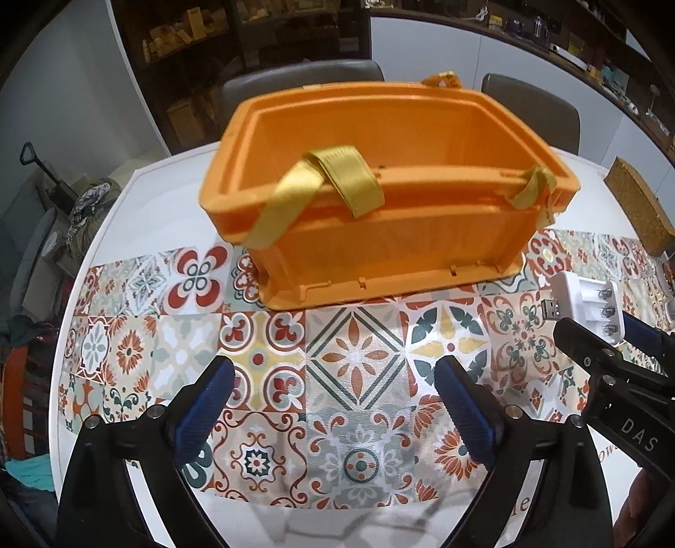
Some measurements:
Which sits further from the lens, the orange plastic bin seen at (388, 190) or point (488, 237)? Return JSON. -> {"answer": "point (488, 237)"}
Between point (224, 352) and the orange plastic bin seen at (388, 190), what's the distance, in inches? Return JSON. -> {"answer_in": 8.3}
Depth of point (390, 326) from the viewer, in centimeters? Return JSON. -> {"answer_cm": 24.0}
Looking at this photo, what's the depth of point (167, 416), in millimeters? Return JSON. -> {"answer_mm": 66}
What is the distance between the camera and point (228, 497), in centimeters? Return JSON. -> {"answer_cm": 16.6}
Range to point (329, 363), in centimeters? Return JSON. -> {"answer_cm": 22.8}
